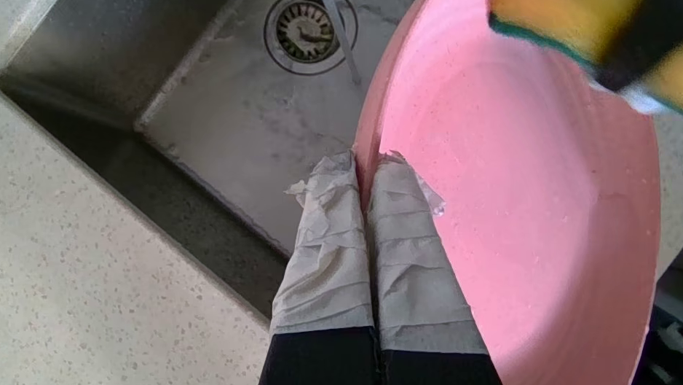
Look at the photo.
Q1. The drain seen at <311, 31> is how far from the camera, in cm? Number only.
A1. 63.7

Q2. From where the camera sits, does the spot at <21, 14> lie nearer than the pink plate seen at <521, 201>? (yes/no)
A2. no

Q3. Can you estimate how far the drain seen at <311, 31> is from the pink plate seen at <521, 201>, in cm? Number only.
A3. 48.7

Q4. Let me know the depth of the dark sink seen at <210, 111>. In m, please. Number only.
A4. 0.626

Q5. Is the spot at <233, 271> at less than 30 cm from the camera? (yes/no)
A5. no

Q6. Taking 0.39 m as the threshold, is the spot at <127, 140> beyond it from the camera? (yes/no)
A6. yes

